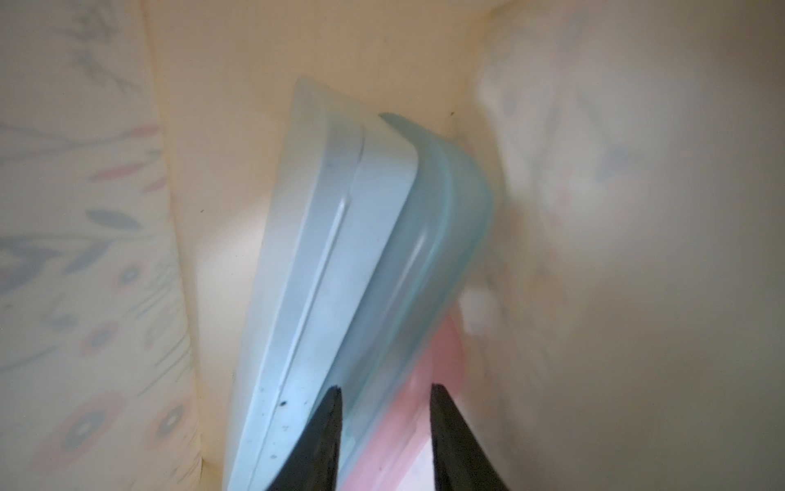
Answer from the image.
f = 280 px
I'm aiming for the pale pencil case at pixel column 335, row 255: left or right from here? left
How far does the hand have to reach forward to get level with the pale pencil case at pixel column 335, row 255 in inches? 0.6 inches
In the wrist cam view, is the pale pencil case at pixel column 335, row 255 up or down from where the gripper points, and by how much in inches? 1.8 inches up
